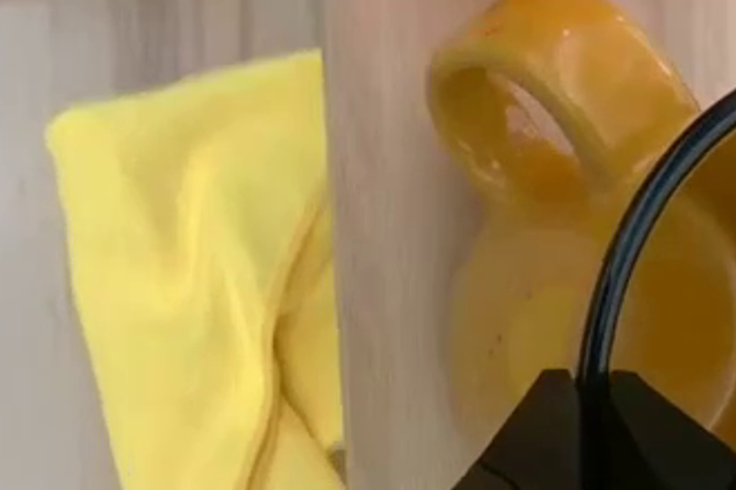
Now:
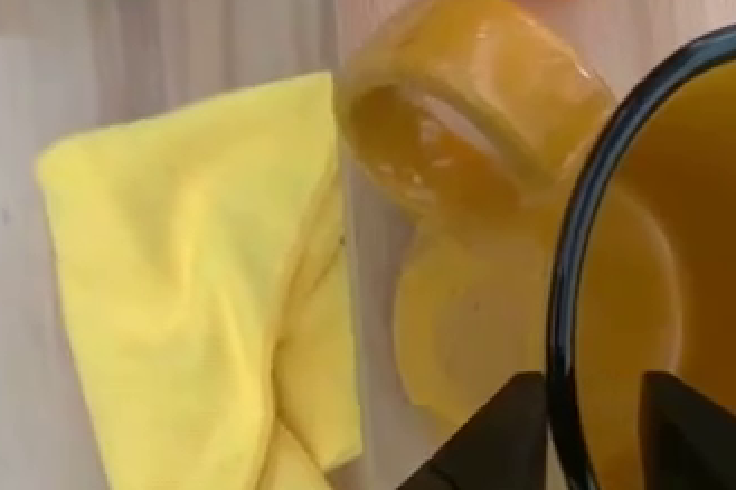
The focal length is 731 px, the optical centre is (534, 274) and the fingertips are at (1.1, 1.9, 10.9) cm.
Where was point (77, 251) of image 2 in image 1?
[86, 219]
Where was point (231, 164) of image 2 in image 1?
[237, 137]
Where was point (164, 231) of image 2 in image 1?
[172, 202]
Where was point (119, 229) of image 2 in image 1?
[128, 198]
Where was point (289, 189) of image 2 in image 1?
[296, 163]
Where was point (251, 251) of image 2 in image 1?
[256, 225]
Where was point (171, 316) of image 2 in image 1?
[177, 288]
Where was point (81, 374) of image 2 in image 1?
[90, 349]
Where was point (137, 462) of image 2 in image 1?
[142, 439]
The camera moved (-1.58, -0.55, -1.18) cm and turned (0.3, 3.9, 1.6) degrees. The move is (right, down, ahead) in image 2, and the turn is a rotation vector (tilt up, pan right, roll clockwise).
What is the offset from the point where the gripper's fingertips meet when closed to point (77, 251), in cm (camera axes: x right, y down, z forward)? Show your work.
In image 1: (86, 219)
Lens distortion: small
With the camera's turn undone = (86, 219) rotated by (-0.3, -3.9, -1.6) degrees = (13, 234)
Parallax in x = 13 - 77 = -64 px
Pixels from centre = 13 - 534 = -521 px
Depth = (focal length × move right - pixels from centre × move ahead) / parallax = (731 × (-1.58) - (-521) × (-1.18)) / (-64) = (-1154.98 - 614.78) / (-64) = -1769.76 / (-64) = 27.7 cm
Right of the camera ≈ -17.5 cm
Down from the camera ≈ -0.9 cm
Offset = (right, down, depth) - fingertips = (-17.5, -0.9, 27.7) - (1.1, 1.9, 10.9) = (-18.6, -2.8, 16.8) cm
If I closed now, would that point be between the fingertips? no
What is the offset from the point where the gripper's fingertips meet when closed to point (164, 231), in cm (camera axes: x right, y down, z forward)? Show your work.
In image 1: (172, 202)
Lens distortion: small
With the camera's turn undone = (172, 202) rotated by (-0.3, -3.9, -1.6) degrees = (106, 214)
Parallax in x = 106 - 164 = -58 px
Pixels from centre = 106 - 534 = -428 px
Depth = (focal length × move right - pixels from centre × move ahead) / parallax = (731 × (-1.58) - (-428) × (-1.18)) / (-58) = (-1154.98 - 505.04) / (-58) = -1660.02 / (-58) = 28.6 cm
Right of the camera = (x - centre x) × depth / focal length = (164 - 534) × 28.6 / 731 = -14.5 cm
Down from the camera = (y - centre y) × depth / focal length = (231 - 274) × 28.6 / 731 = -1.7 cm
Offset = (right, down, depth) - fingertips = (-14.5, -1.7, 28.6) - (1.1, 1.9, 10.9) = (-15.6, -3.6, 17.7) cm
If I closed now, would that point be between the fingertips? no
